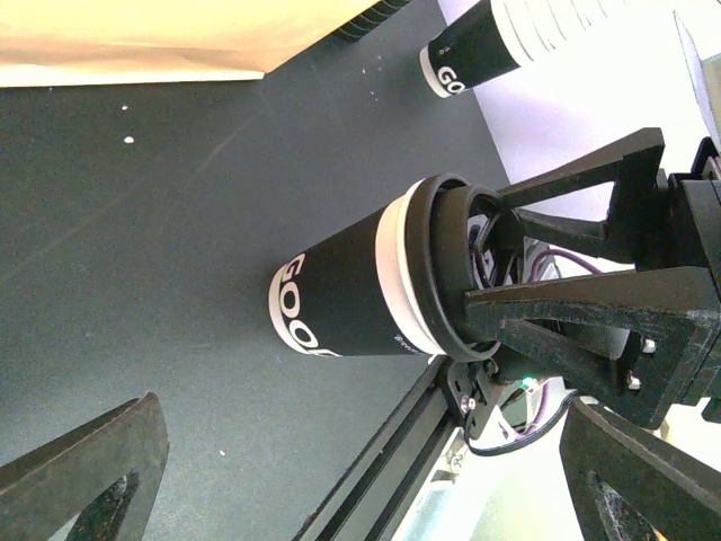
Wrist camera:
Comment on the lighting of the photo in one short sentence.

The lighting is bright, with the pale area on the right looking washed out.

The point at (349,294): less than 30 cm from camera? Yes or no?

yes

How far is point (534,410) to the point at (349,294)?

37.8 cm or so.

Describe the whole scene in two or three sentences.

A black robotic mechanism with angular arms stands at the right, next to a black paper cup with a pale rim and white lettering on a dark, flat surface. Another black cup at the top right has a stack of pale cups or rims extending from it, and a tan paper-like item lies at the top left. Two dark gripper fingers are partly visible at the lower edges, and the area to the right is bright and pale.

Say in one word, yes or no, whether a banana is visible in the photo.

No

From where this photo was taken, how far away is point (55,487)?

That's 6.3 cm.

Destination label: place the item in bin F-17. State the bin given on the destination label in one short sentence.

The item should go in bin F-17.

